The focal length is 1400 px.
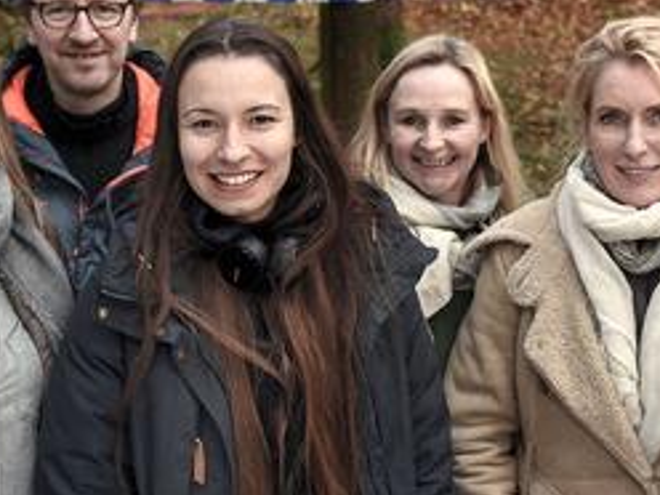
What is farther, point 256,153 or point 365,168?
point 365,168

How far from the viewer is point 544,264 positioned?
124 inches

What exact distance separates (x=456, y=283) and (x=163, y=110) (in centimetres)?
92

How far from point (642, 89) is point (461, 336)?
0.70 m

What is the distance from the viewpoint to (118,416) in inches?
109

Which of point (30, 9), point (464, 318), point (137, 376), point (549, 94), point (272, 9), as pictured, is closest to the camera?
point (137, 376)

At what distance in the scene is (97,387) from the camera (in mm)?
2765

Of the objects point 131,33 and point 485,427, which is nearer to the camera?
point 485,427

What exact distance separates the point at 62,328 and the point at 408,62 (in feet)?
4.24

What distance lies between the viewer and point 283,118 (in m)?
2.85

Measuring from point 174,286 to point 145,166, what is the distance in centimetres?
49

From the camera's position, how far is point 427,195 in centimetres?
377

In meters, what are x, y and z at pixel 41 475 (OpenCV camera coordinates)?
(-0.58, 0.46, 2.80)

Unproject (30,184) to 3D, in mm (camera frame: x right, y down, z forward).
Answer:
(-722, -150, 3387)

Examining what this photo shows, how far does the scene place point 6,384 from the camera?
2930mm

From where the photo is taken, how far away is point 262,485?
9.03 ft

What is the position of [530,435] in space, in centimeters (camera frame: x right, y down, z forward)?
(46, 43, 314)

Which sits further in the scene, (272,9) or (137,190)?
(272,9)

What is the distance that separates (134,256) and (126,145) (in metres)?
1.26

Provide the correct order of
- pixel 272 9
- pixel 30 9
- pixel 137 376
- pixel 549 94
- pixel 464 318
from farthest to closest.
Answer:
1. pixel 272 9
2. pixel 549 94
3. pixel 30 9
4. pixel 464 318
5. pixel 137 376

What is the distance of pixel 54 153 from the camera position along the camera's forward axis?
12.0ft

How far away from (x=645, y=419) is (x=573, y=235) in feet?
1.43

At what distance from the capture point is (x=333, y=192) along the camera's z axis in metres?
2.94
